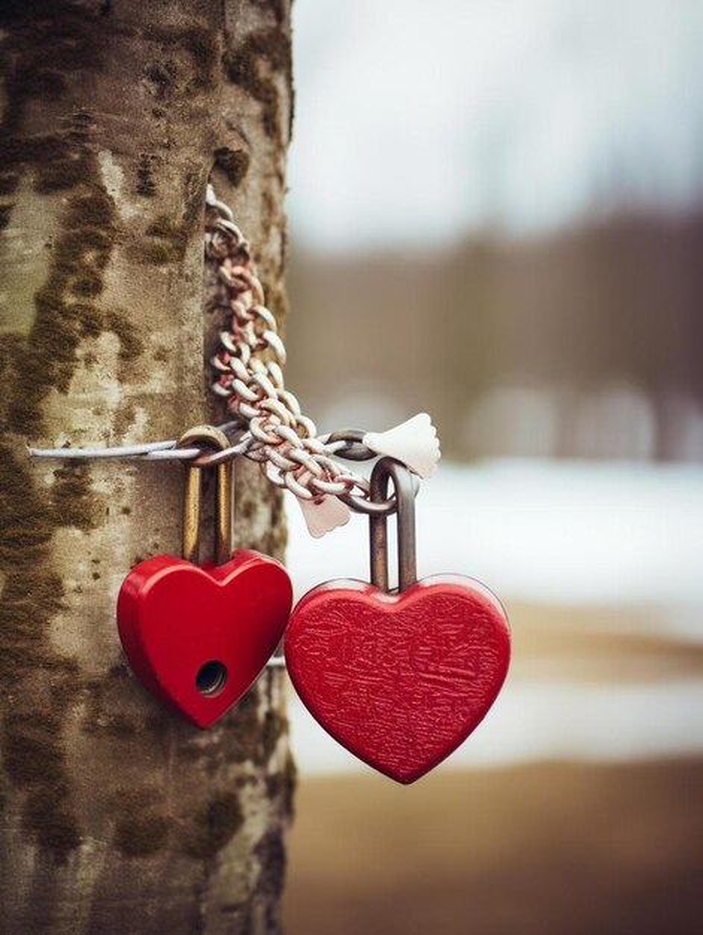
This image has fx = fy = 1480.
[request] the depth at the textured red heart lock seen at <399, 650> in cm? Round it.
[reply] 33 cm
[request] How far apart are the metal chain seen at <264, 377> and the textured red heart lock seen at <399, 650> in real space, point to point in cm? Round it.
[reply] 7 cm
[request] How far off is the brass colored shackle seen at <197, 496> from whoever took this picture in cm? Round it.
[reply] 32 cm
[request] Can you tell how far the metal chain seen at <264, 377> is from the camera in cm? Round it.
[reply] 33 cm
[request] For the log: distance between the surface at <403, 654> and the brass colored shackle seen at <197, 496> in cm? Round it.
[reply] 6 cm
[request] From where this photo was taken, how far away is the surface at <252, 17> in cm? Round it.
[reply] 34 cm
